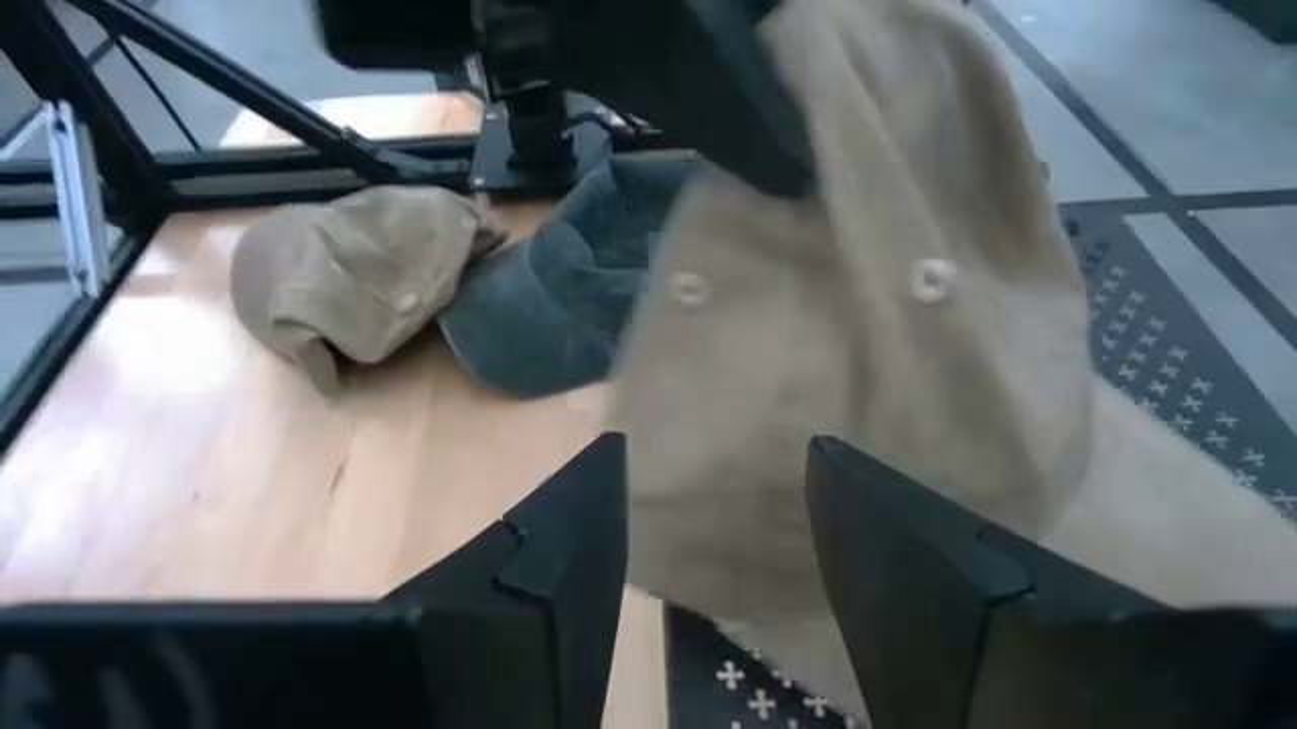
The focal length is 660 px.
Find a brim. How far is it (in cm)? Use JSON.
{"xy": [523, 347], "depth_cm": 44.1}
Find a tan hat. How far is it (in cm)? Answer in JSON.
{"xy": [349, 264], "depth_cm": 44.6}
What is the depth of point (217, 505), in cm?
40.0
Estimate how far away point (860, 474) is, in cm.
8.6
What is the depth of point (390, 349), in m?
0.44
